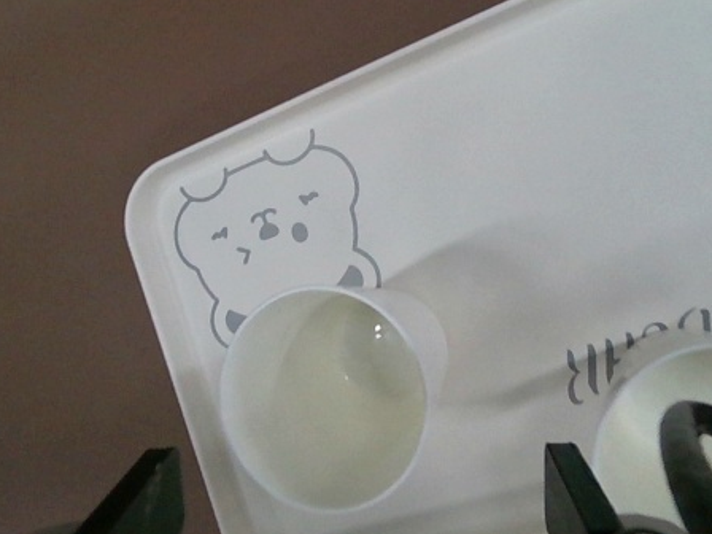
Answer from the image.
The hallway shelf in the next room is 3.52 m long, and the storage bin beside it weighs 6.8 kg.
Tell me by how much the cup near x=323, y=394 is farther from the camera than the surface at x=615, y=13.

The camera's distance to the cup near x=323, y=394 is greater than its distance to the surface at x=615, y=13 by 43mm.

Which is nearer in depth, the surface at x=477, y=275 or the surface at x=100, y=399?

When the surface at x=477, y=275 and the surface at x=100, y=399 are compared by distance to the camera, the closer is the surface at x=477, y=275.

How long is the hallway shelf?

3.52 m

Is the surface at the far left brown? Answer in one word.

Yes

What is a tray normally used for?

It is used for carrying or serving food and drinks.

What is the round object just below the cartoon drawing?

A white cup

